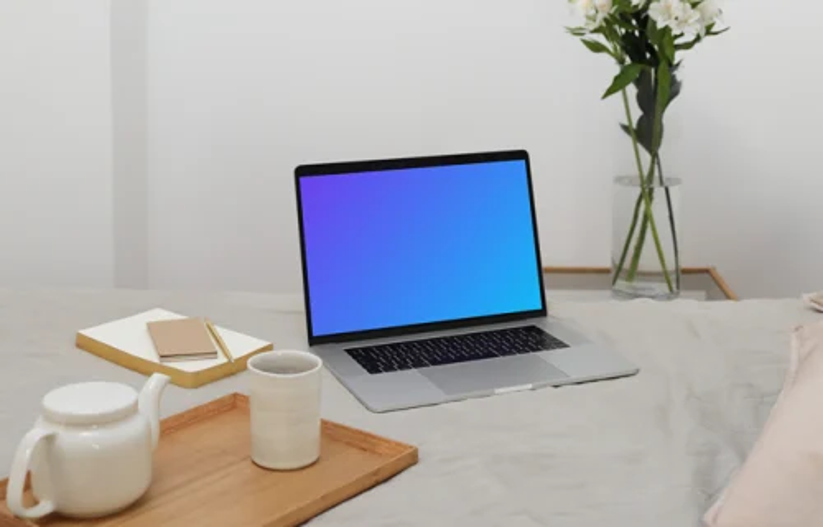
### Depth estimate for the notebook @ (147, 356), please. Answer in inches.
84

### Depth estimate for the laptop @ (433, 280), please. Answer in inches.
92

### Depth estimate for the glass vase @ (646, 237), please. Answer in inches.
110

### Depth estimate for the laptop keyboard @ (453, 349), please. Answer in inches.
88

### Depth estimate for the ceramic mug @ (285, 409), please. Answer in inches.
72

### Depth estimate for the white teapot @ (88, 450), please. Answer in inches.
67

